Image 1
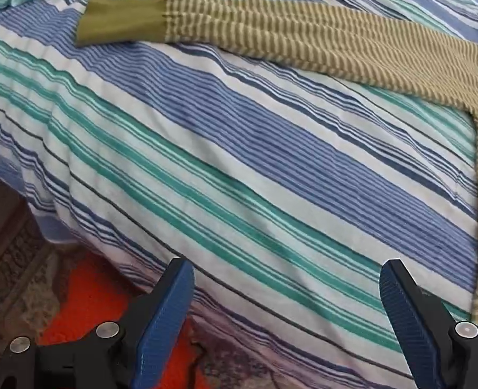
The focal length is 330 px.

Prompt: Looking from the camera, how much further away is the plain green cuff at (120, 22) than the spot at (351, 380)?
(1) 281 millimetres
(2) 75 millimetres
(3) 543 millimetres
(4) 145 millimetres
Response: (2) 75 millimetres

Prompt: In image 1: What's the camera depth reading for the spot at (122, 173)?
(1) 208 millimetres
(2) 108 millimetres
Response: (1) 208 millimetres

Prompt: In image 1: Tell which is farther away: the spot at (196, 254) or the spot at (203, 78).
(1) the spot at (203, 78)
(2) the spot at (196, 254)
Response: (1) the spot at (203, 78)

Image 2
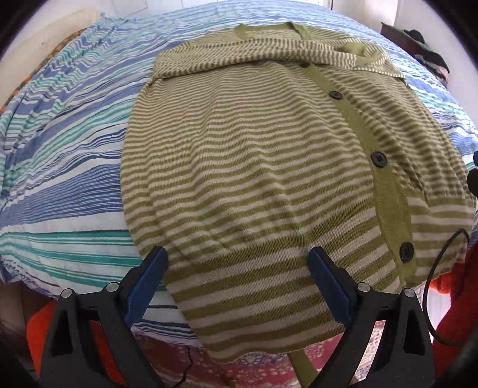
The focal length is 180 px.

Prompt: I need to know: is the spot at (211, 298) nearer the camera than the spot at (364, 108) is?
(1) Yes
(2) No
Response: (1) Yes

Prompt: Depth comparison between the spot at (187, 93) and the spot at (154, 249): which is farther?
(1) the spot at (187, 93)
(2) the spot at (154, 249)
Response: (1) the spot at (187, 93)

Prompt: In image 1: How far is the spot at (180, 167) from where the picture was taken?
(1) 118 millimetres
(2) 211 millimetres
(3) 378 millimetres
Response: (2) 211 millimetres

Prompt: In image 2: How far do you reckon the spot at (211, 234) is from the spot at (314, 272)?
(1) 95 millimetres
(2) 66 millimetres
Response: (2) 66 millimetres

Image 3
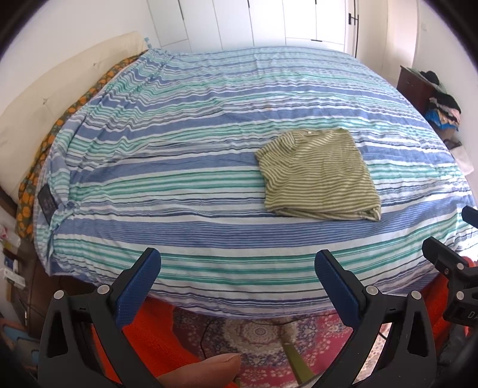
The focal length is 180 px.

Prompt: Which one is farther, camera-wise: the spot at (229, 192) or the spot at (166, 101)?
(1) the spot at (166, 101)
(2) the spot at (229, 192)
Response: (1) the spot at (166, 101)

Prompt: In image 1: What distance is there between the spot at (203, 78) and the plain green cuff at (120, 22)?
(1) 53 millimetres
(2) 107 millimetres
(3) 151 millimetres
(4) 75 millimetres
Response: (2) 107 millimetres

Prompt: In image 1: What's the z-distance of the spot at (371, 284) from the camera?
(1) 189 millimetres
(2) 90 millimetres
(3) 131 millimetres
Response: (1) 189 millimetres

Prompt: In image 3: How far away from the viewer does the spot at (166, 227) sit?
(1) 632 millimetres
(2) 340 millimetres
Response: (2) 340 millimetres

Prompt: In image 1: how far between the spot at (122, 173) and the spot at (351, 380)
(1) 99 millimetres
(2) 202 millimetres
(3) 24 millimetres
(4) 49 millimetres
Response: (2) 202 millimetres

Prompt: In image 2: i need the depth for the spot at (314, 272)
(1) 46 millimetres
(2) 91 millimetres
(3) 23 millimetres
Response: (2) 91 millimetres

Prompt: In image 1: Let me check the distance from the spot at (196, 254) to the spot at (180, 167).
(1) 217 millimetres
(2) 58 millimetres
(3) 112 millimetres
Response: (2) 58 millimetres

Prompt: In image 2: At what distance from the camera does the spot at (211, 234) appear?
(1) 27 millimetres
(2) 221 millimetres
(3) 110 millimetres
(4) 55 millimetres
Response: (3) 110 millimetres

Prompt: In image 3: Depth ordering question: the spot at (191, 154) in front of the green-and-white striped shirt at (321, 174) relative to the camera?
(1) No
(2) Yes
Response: (1) No

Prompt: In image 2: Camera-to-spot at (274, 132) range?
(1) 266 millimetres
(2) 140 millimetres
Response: (2) 140 millimetres

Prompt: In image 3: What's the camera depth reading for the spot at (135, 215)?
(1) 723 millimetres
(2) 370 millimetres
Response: (2) 370 millimetres

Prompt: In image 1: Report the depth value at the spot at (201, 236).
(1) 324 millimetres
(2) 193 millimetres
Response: (2) 193 millimetres

